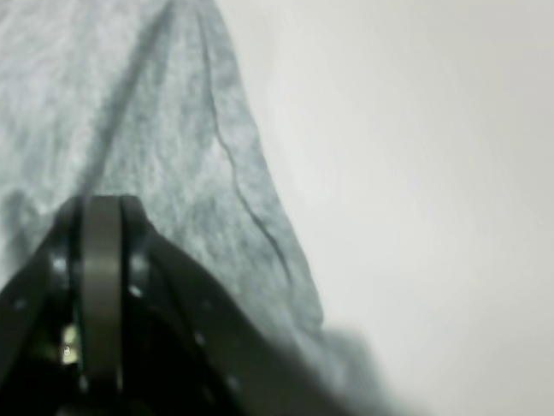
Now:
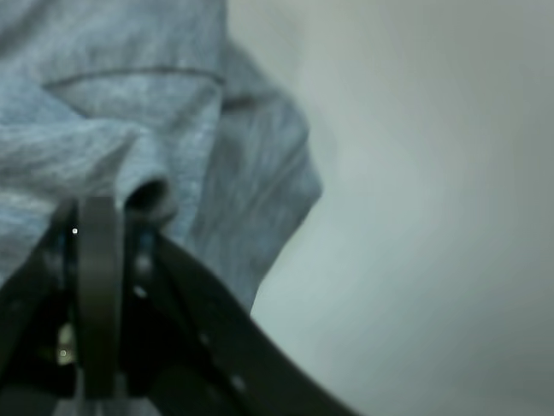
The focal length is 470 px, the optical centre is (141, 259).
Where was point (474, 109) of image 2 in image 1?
out of view
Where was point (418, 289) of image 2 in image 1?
out of view
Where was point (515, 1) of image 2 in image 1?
out of view
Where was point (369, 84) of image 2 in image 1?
out of view
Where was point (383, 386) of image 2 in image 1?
out of view
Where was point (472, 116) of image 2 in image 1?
out of view
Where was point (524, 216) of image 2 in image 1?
out of view
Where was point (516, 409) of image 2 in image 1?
out of view
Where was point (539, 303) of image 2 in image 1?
out of view
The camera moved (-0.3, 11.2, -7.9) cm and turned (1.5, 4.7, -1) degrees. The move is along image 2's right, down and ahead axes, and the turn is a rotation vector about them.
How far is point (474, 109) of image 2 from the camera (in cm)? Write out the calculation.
Same point in image 1: out of view, so can't triangulate
Depth by eye ≈ 18.6 cm
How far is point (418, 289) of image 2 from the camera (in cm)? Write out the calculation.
Same point in image 1: out of view, so can't triangulate
Depth by eye ≈ 17.1 cm
